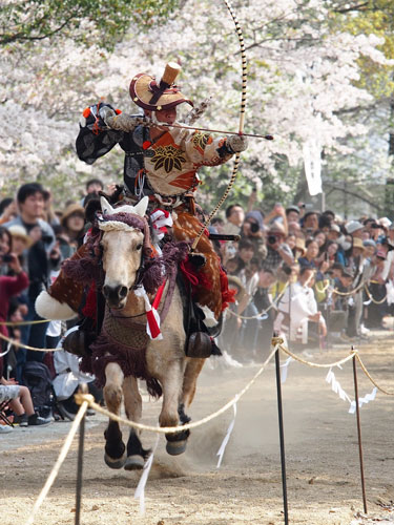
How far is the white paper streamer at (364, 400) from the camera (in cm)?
2071.9
